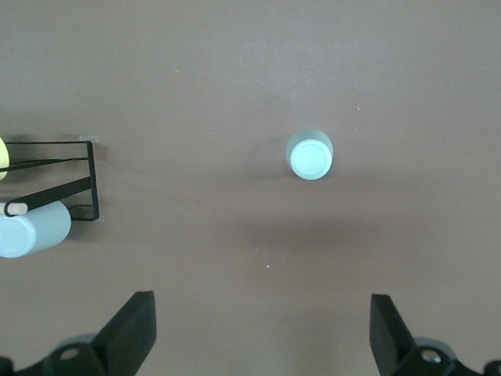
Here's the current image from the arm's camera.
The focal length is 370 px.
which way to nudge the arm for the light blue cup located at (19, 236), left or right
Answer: Left.
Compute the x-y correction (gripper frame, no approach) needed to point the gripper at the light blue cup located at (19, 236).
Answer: 32.3 cm to the left / 5.6 cm down.
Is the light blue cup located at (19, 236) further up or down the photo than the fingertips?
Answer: Up.
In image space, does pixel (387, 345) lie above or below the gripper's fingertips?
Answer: Below.
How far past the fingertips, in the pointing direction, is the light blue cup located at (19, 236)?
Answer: 28.3 cm.
